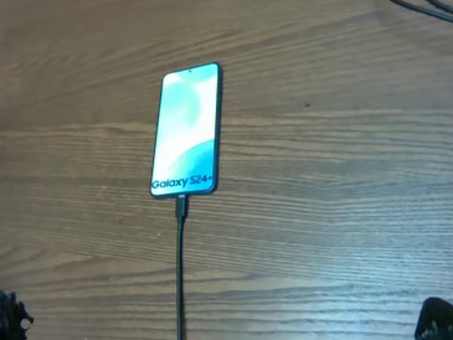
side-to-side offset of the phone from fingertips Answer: left by 4.3 centimeters
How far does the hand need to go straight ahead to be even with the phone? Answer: 35.1 centimeters
